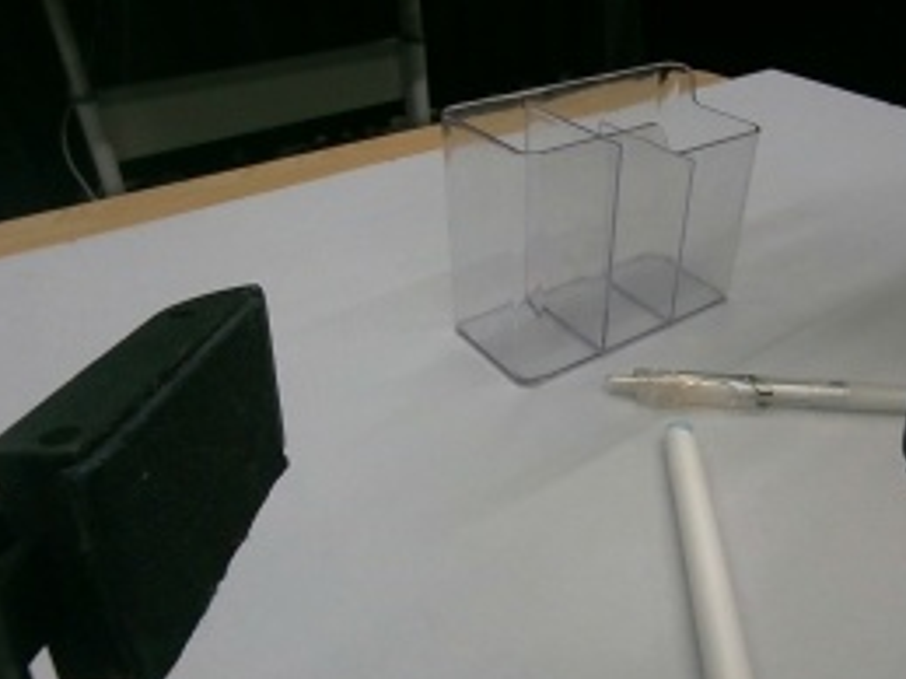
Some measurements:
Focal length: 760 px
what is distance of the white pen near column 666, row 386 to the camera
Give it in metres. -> Approx. 0.309 m.
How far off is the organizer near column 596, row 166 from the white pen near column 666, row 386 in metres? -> Approx. 0.093 m.
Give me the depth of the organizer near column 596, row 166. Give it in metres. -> Approx. 0.277 m.
